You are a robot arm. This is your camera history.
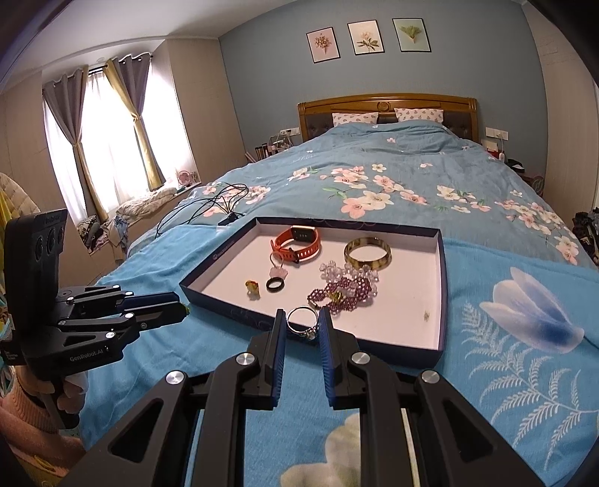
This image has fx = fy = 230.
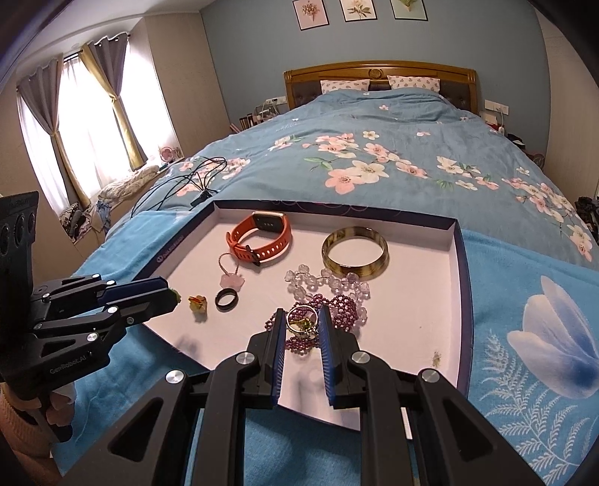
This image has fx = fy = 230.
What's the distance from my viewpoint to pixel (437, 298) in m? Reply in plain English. Along the camera's viewing axis, pixel (437, 298) is 0.16 m out.
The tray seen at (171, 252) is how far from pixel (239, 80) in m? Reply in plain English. The real-world distance between pixel (239, 80) and the tray seen at (171, 252) is approximately 2.74 m.
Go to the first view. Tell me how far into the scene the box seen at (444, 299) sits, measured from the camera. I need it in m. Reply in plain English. The distance between the camera and the box seen at (444, 299) comes out to 0.18 m.
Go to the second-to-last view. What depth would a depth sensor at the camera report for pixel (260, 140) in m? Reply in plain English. Measured from the camera, pixel (260, 140) is 2.59 m away.
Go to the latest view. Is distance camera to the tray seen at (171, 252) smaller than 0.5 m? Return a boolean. True
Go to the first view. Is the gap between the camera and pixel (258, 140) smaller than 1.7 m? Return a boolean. False
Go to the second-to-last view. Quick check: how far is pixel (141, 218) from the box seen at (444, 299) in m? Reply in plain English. The straight-line distance between pixel (141, 218) and the box seen at (444, 299) is 2.32 m.
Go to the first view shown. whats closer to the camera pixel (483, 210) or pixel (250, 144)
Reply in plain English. Comparing pixel (483, 210) and pixel (250, 144), the smaller distance from the camera belongs to pixel (483, 210).
